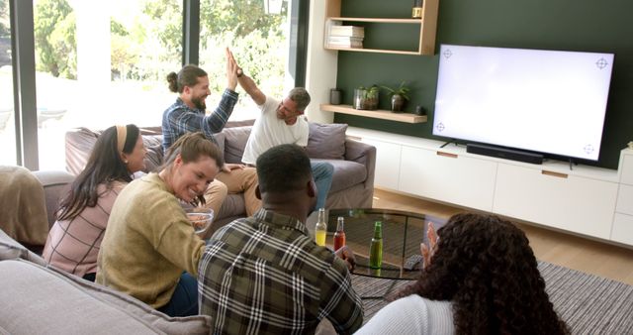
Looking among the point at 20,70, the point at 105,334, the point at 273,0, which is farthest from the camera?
the point at 273,0

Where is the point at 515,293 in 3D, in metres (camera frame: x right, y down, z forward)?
(0.44, 0.28, 1.28)

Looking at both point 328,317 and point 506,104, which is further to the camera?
point 506,104

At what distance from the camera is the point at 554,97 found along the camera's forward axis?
4.78 meters

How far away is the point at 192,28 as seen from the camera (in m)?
4.93

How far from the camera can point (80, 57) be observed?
166 inches

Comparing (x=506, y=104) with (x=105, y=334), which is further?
(x=506, y=104)

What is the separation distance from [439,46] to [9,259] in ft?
15.7

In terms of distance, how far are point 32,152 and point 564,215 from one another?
4058 millimetres

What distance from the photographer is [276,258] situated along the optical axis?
4.91 feet

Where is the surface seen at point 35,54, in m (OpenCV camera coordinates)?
(-1.91, -0.77, 3.90)

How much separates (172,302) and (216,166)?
520 mm

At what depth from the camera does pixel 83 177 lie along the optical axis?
2.13 meters

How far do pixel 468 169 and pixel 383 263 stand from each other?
2.57 m

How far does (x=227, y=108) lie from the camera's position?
12.4ft

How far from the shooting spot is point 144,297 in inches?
74.1

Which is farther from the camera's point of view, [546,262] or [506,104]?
[506,104]

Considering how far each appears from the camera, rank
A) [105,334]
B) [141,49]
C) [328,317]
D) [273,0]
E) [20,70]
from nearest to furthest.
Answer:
[105,334]
[328,317]
[20,70]
[141,49]
[273,0]

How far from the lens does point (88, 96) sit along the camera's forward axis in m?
4.34

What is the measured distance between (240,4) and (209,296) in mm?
4335

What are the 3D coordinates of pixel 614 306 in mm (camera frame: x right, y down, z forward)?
(1772, 826, 3416)

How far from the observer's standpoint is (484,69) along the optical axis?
511 centimetres

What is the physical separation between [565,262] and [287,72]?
10.7 feet
